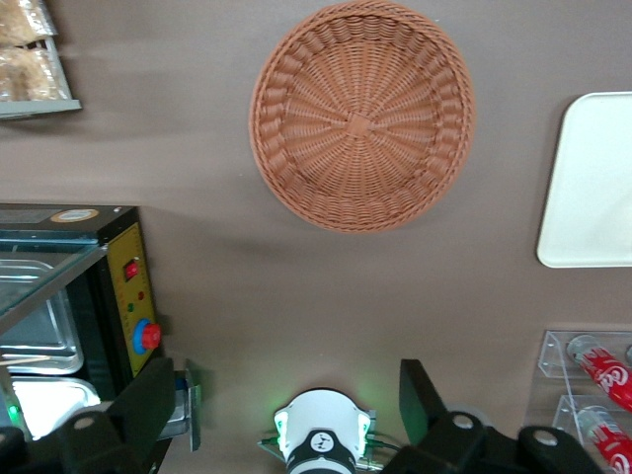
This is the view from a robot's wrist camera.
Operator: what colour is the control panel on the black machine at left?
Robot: yellow
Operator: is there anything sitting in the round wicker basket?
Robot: no, it's empty
Operator: Estimate depth: the tray seen at (593, 188). (in millimeters) Leave out the unit.
Robot: 578
Operator: Please report the distance between the lens and the basket seen at (360, 114). (in millimeters) Leave out the unit.
Robot: 537
Operator: Which has the lower depth value, the spot at pixel (513, 249) or the spot at pixel (90, 418)?
Robot: spot at pixel (90, 418)
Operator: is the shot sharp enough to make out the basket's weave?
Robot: yes, weave is clear
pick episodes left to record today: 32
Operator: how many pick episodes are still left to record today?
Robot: There are 32 pick episodes left to record today.
